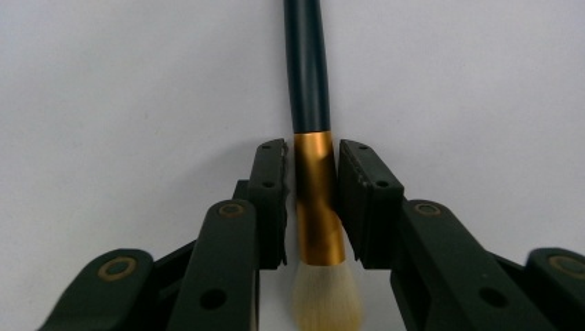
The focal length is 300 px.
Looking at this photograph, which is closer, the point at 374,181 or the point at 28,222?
the point at 374,181

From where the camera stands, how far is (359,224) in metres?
0.078

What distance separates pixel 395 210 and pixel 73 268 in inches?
4.68

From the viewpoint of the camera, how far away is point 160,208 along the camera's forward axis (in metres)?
0.110

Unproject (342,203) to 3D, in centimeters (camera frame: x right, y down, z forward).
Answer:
(1.5, 1.2, 9.2)

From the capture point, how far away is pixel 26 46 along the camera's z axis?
0.329ft

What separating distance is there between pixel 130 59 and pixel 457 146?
11.9 cm

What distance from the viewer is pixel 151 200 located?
11.0cm

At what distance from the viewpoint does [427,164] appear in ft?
0.359

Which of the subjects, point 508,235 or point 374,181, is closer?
point 374,181

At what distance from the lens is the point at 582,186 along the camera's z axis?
4.41 inches

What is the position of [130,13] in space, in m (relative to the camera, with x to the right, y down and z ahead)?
(-0.054, -0.051, 0.099)

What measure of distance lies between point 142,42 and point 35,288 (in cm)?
10.2

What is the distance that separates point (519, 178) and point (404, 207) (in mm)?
70

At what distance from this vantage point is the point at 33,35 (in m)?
0.100

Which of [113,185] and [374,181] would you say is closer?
[374,181]

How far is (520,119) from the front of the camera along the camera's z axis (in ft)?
0.352

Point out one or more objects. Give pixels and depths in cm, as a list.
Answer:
- bristles (329, 295): 9.5 cm
